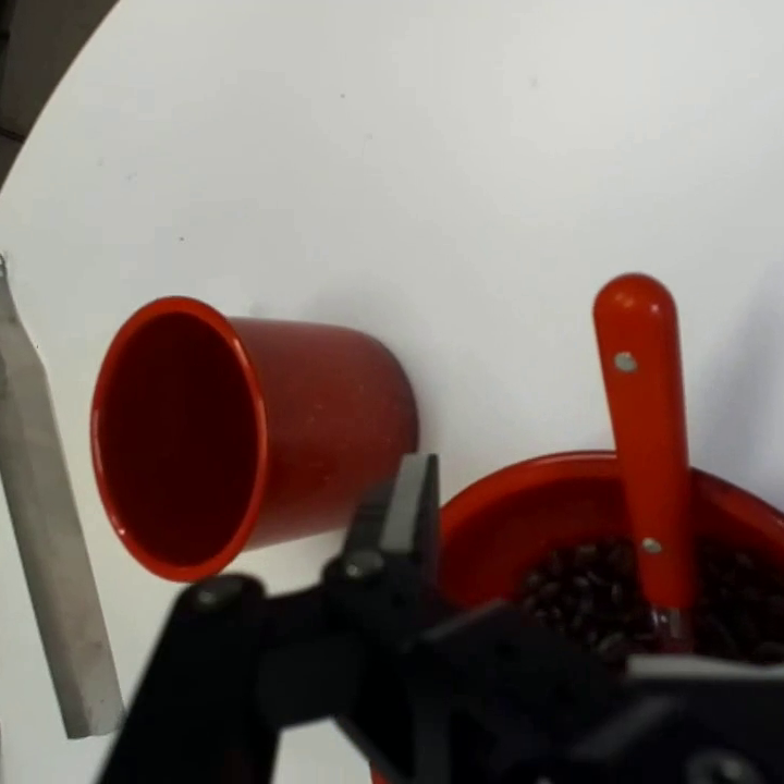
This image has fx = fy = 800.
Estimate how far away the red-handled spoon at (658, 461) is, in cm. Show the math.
Physical size ≈ 1.6 cm
Edges: (619, 466), (688, 458)
Size in pixels = sqrt((688 - 619)^2 + (466 - 458)^2) = 69 px
Distance from the camera = focal length * physical size / size in pixels = 800 * 1.6 / 69 = 18.6 cm
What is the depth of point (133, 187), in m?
0.40
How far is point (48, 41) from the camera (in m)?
1.88
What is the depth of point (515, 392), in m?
0.28
